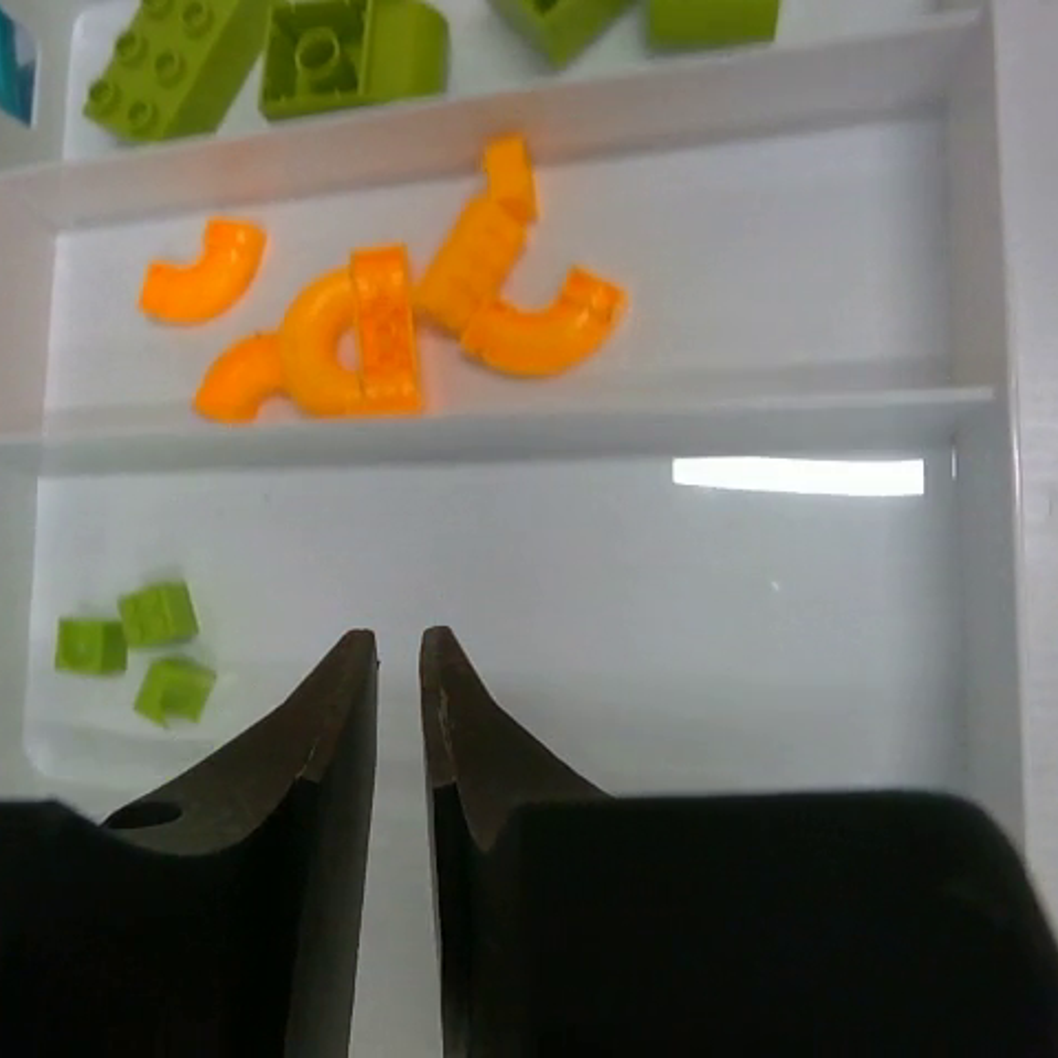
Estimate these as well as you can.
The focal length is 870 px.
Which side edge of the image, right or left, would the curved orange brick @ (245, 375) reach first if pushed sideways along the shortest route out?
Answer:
left
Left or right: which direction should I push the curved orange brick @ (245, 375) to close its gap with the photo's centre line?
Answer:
right
